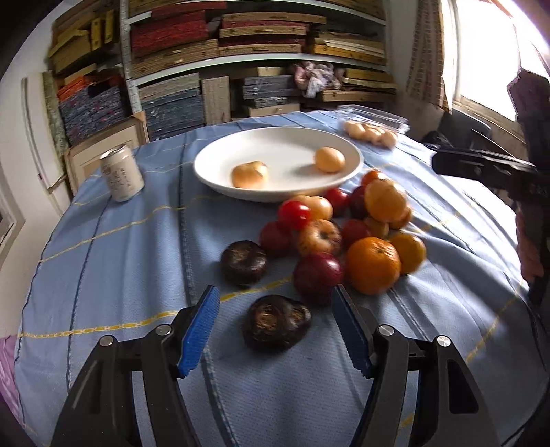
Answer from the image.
If the camera had to face the orange fruit at (373, 264) squarely, which way would it rotate, left or right? right
After a quarter turn counterclockwise, is the orange fruit at (373, 264) below or above the small red fruit at (275, 236)? above
